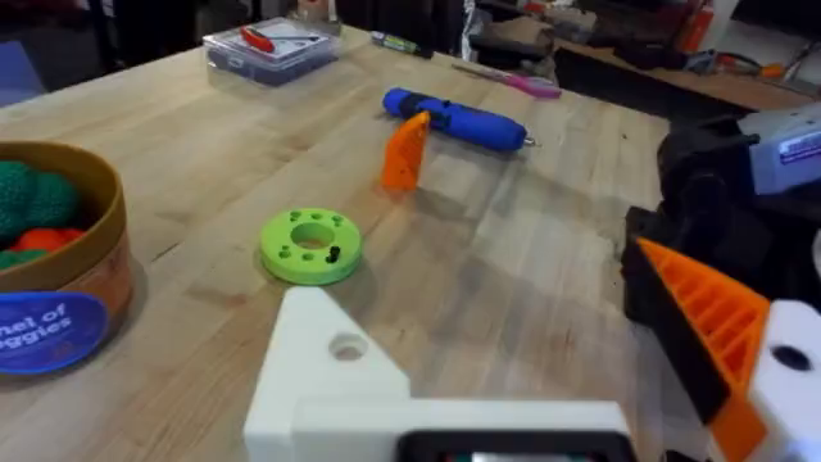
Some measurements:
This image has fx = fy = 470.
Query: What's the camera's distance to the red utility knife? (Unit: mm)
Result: 692 millimeters, roughly.
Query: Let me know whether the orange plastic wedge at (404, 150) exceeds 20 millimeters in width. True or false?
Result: true
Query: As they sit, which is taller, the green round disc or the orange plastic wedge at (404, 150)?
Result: It's the orange plastic wedge.
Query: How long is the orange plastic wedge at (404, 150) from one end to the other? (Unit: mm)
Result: It measures roughly 80 millimeters.
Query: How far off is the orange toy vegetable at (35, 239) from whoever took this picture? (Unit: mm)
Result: Depth: 286 millimeters.
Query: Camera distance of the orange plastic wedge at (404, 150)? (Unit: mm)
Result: The camera is 501 millimeters from the orange plastic wedge at (404, 150).
